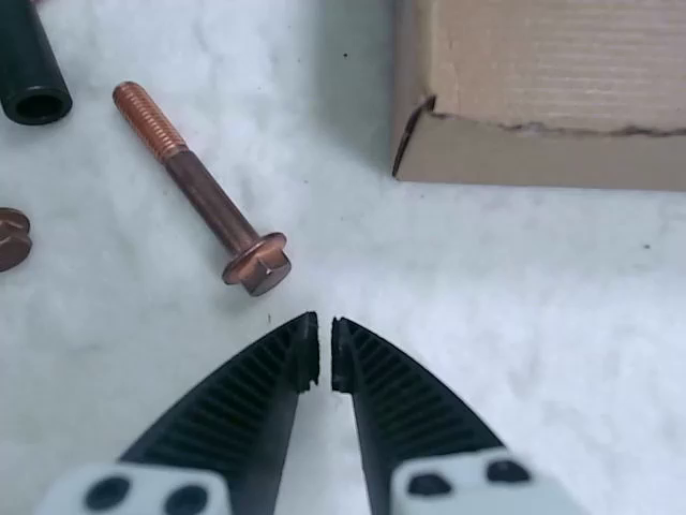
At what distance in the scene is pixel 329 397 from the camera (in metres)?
0.16

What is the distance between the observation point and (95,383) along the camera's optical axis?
152 mm

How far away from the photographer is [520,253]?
164 mm

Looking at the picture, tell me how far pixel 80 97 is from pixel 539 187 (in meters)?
0.16

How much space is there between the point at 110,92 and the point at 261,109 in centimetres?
5.1

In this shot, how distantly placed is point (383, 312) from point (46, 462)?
0.11 meters

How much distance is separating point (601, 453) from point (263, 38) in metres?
0.18

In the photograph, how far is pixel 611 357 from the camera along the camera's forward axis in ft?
0.52

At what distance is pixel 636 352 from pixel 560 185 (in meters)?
0.06

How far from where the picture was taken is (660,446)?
0.16 metres

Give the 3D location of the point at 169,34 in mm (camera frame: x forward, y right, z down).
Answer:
(169, -64, -78)

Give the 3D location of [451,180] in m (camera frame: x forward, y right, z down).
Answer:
(0.166, 0.034, -0.027)

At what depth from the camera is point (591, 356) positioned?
0.523 feet

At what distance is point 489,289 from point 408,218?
0.117 ft

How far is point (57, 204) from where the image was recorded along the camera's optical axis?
158mm

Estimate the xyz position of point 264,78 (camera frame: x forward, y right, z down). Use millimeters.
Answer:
(168, -31, -62)

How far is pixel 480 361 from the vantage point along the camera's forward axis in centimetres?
15.8

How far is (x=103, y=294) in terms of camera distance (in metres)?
0.15
